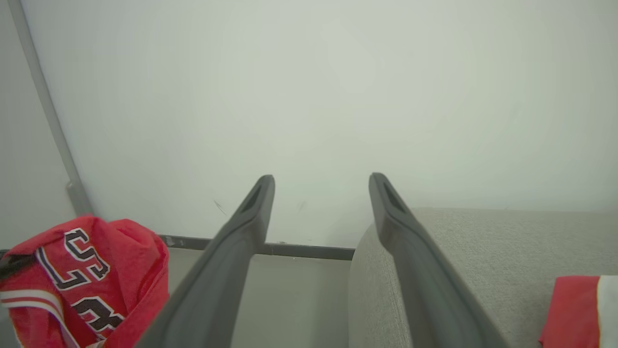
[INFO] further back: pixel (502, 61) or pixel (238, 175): pixel (238, 175)
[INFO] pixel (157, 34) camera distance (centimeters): 57.7
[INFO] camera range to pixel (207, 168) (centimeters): 72.5
